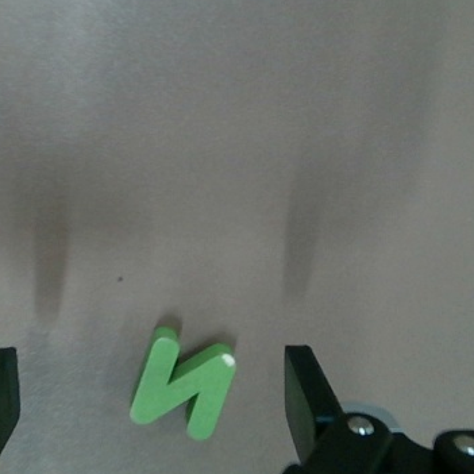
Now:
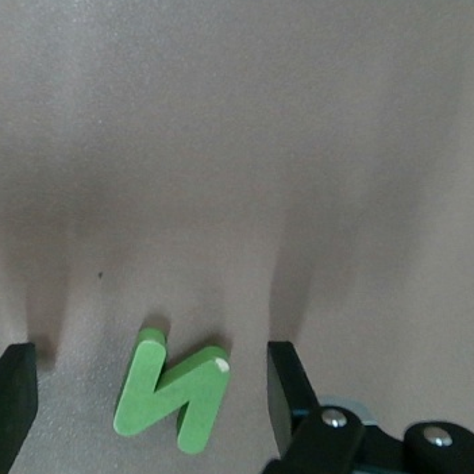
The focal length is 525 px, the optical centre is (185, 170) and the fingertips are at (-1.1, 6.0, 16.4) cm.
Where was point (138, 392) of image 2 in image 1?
[153, 384]
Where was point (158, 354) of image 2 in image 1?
[172, 350]
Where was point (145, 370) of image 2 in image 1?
[159, 365]
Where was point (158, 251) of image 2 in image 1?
[170, 256]
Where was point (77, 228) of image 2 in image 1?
[89, 233]
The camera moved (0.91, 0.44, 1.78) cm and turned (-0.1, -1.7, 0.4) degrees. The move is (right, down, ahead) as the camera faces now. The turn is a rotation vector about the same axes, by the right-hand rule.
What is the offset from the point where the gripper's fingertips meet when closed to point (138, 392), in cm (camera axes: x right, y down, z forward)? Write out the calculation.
Match in image 1: (153, 384)
Lens distortion: small
Corrected for the turn = (153, 384) rotated by (0.1, 1.7, -0.4) degrees = (170, 383)
Disparity in x = 170 - 138 = 32 px
Pixels from centre = 170 - 185 = -15 px
Depth = (focal length · move right - pixels from centre · move ahead) / disparity = (525 · 0.91 - (-15) · 1.78) / 32 = (477.75 - (-26.7)) / 32 = 504.45 / 32 = 15.8 cm
Right of the camera = (x - centre x) · depth / focal length = (138 - 185) · 15.8 / 525 = -1.4 cm
Down from the camera = (y - centre y) · depth / focal length = (392 - 170) · 15.8 / 525 = 6.7 cm
From the fingertips = (right, down, depth) - fingertips = (-1.4, 6.7, 15.8) - (-1.1, 6.0, 16.4) = (-0.3, 0.7, -0.6) cm
If I closed now, would that point be between the fingertips? yes
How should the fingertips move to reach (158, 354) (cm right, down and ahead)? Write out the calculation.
Match in image 1: (172, 350)
Lens distortion: small
Corrected for the turn = (172, 350) rotated by (0.1, 1.7, -0.4) degrees = (189, 349)
Disparity in x = 189 - 158 = 31 px
Pixels from centre = 189 - 185 = 4 px
Depth = (focal length · move right - pixels from centre · move ahead) / disparity = (525 · 0.91 - 4 · 1.78) / 31 = (477.75 - 7.12) / 31 = 470.63 / 31 = 15.2 cm
Right of the camera = (x - centre x) · depth / focal length = (158 - 185) · 15.2 / 525 = -0.8 cm
Down from the camera = (y - centre y) · depth / focal length = (354 - 170) · 15.2 / 525 = 5.3 cm
From the fingertips = (right, down, depth) - fingertips = (-0.8, 5.3, 15.2) - (-1.1, 6.0, 16.4) = (0.3, -0.7, -1.2) cm
If I closed now, would that point be between the fingertips? yes
